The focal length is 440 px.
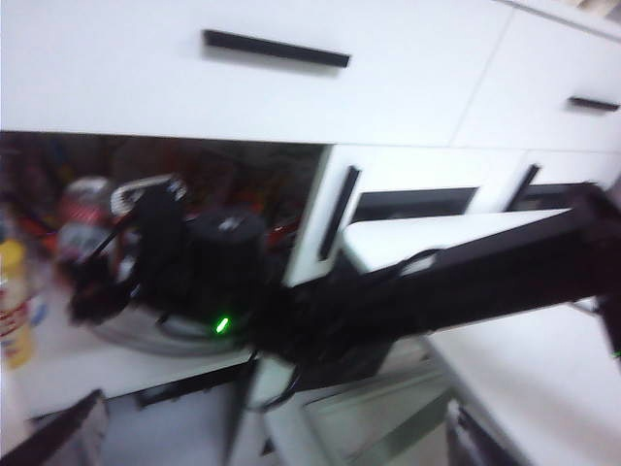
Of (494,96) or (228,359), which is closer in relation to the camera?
(494,96)

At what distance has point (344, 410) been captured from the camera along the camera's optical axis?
82.4 cm

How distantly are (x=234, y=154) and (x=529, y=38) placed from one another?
645mm

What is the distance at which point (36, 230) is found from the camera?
2.143ft

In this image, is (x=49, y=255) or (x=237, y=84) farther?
(x=49, y=255)

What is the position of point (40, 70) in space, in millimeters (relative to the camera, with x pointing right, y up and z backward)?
(-208, 122, -330)

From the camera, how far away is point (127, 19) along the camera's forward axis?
337 millimetres

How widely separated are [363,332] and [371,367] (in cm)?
64.0

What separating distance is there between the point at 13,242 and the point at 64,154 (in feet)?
1.325

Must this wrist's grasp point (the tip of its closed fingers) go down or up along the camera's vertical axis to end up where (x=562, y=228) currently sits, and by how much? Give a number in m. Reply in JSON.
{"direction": "up", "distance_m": 0.041}

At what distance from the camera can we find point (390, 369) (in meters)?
0.956

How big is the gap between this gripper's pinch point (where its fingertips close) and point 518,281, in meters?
0.227

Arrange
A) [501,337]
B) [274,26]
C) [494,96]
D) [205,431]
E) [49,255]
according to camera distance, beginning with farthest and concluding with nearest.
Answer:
[205,431] → [49,255] → [494,96] → [501,337] → [274,26]

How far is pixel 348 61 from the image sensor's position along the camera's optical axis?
1.442 ft

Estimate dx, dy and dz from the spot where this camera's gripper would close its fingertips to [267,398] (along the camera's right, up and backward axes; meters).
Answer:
(-0.085, -0.263, -0.713)

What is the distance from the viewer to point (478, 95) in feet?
1.917

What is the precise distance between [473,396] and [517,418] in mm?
40

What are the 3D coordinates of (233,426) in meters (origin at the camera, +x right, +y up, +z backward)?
(-0.206, -0.465, -1.068)

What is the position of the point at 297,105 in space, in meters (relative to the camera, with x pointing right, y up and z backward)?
(-0.022, 0.135, -0.460)

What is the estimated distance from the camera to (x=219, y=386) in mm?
1146

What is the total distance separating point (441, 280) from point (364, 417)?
1.966ft

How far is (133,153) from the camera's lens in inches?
36.98

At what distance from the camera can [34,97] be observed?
339 millimetres

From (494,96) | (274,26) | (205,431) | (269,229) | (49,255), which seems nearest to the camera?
(274,26)

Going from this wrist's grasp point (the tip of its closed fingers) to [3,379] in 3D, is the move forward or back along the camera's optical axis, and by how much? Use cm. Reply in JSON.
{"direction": "forward", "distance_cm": 9.7}

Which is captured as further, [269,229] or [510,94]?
[269,229]

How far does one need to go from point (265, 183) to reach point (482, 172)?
0.462 metres
